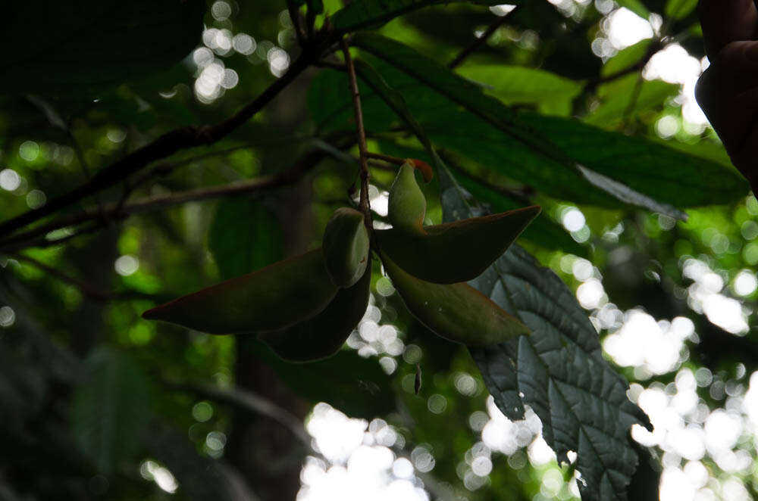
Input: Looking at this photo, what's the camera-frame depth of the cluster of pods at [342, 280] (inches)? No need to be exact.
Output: about 13 in
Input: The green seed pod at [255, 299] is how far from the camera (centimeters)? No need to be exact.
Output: about 34 cm
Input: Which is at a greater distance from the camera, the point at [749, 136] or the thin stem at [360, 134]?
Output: the thin stem at [360, 134]
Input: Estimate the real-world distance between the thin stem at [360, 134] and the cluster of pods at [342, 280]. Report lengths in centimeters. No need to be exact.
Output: about 6 cm
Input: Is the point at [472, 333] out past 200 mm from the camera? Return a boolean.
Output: true
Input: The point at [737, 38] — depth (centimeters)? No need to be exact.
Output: about 31 cm
